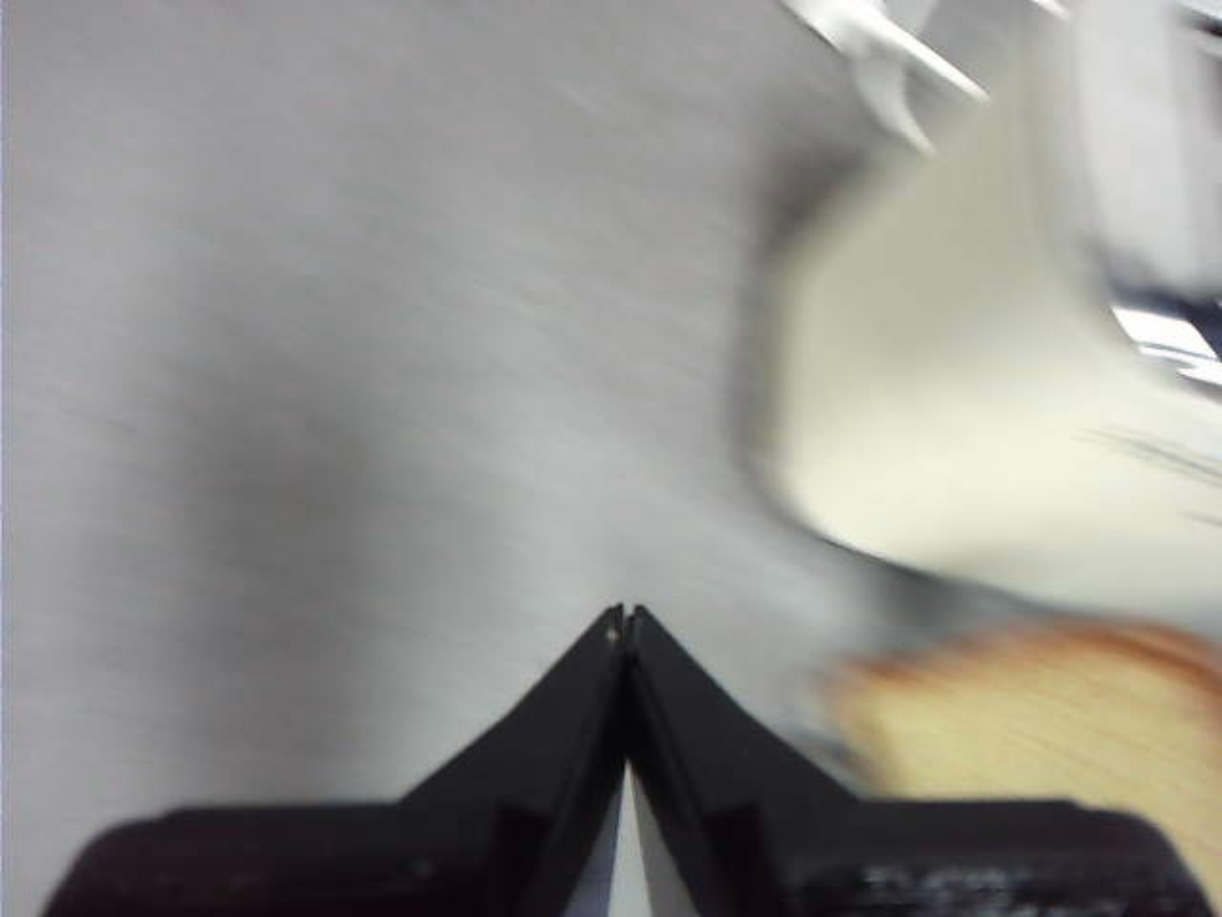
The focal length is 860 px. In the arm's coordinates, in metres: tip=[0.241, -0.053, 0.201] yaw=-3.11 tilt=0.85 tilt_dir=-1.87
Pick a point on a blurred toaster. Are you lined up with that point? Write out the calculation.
Blurred toaster: pixel (953, 402)
Where the gripper would land if it went straight down: (432, 776)
Gap right in the image ≈ 0.130 m
Gap up in the image ≈ 0.101 m
Image right, in the arm's axes = (cos(yaw), sin(yaw)) = (cos(-3.11), sin(-3.11)) = (-1.000, -0.032)
Image up, in the arm's axes = (-sin(yaw), cos(yaw)) = (0.032, -1.000)
Move = gap right × image right + gap up × image up = 0.130 × (-1.000, -0.032) + 0.101 × (0.032, -1.000) = (-0.127, -0.105) m
Goal = tip + move = (0.241, -0.053) + (-0.127, -0.105) = (0.114, -0.158) m
Length of the move = √((-0.127)² + (-0.105)²) = 0.165 m
Lined up (within 0.02 m)? 0.165 ≥ 0.02, so no
